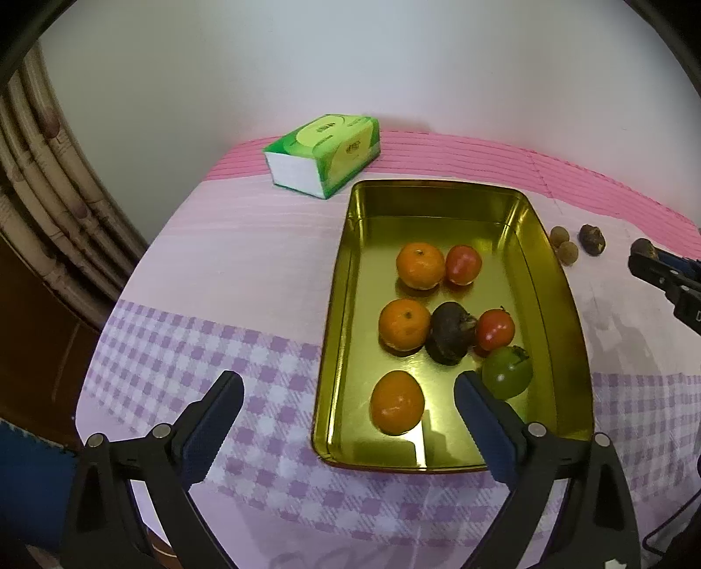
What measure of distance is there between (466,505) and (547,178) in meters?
0.425

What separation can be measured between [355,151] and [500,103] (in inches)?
10.63

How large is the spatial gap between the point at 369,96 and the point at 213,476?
0.530 meters

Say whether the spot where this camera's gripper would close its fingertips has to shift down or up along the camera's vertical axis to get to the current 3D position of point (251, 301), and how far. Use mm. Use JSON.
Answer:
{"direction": "up", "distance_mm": 31}

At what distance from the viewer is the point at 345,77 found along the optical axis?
334mm

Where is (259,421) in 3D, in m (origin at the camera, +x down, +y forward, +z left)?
(0.092, 0.177, 0.066)

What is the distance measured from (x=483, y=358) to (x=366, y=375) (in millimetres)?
90

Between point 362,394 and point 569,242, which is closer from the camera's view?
point 362,394

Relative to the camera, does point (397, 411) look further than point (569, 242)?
No

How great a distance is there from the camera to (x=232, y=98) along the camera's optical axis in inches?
14.93

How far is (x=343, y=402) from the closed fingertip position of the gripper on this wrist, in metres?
0.063

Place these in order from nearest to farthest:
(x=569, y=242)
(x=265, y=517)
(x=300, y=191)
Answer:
(x=265, y=517)
(x=569, y=242)
(x=300, y=191)

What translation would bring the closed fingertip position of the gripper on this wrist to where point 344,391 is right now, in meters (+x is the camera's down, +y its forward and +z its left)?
(0.033, 0.053, 0.003)

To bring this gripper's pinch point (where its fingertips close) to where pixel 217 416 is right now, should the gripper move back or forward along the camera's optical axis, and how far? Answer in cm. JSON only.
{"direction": "back", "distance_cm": 5.0}

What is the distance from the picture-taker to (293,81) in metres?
0.348

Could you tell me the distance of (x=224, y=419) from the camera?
0.281ft

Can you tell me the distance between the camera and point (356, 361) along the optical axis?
7.67 inches

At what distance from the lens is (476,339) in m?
0.178

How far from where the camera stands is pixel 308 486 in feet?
0.488

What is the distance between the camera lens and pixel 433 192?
23.9 cm

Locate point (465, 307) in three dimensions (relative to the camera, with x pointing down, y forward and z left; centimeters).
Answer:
(0.9, 20.8, -9.6)

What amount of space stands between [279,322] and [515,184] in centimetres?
34.3

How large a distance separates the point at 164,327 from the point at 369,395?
0.218 meters

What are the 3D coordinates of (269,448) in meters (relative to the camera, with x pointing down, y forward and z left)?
(0.108, 0.166, 0.057)

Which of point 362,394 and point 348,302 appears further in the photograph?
point 348,302

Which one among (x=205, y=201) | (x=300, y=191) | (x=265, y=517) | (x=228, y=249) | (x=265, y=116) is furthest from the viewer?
(x=265, y=116)

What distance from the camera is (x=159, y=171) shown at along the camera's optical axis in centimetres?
55.4
